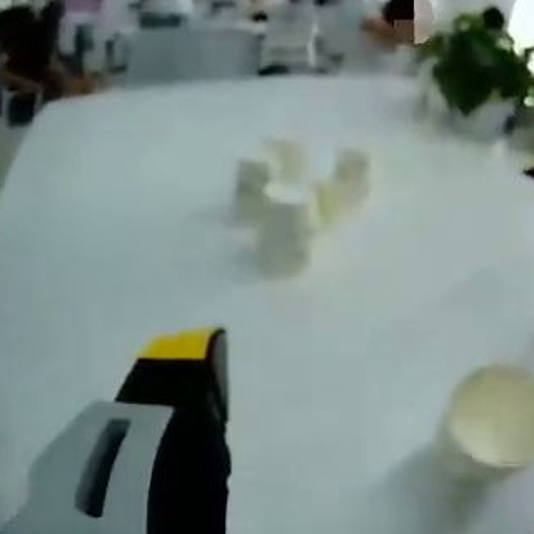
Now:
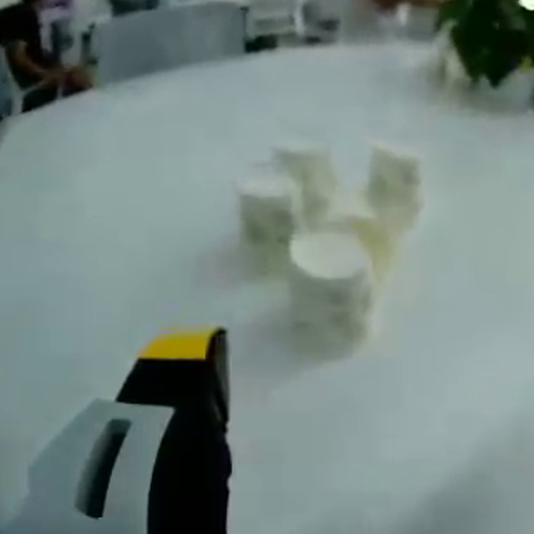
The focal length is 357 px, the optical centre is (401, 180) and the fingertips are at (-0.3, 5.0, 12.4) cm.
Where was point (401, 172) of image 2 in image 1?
[358, 162]
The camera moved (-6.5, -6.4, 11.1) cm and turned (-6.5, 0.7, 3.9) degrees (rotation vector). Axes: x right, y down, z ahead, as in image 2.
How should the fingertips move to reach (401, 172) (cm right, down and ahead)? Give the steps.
In image 1: (358, 162)
Lens distortion: small
Without the rotation = (358, 162) rotated by (6.5, -0.7, -3.9) degrees = (351, 124)
Disparity in x = 351 - 401 = -50 px
Pixels from centre = 351 - 401 = -50 px
Depth = (focal length · move right - pixels from centre · move ahead) / disparity = (357 · (-6.5) - (-50) · 11.1) / (-50) = (-2320.5 - (-555)) / (-50) = -1765.5 / (-50) = 35.3 cm
Right of the camera = (x - centre x) · depth / focal length = (401 - 401) · 35.3 / 357 = 0.0 cm
Down from the camera = (y - centre y) · depth / focal length = (172 - 180) · 35.3 / 357 = -0.8 cm
From the fingertips = (right, down, depth) - fingertips = (0.0, -0.8, 35.3) - (-0.3, 5.0, 12.4) = (0.3, -5.8, 22.9) cm
Between the fingers? no
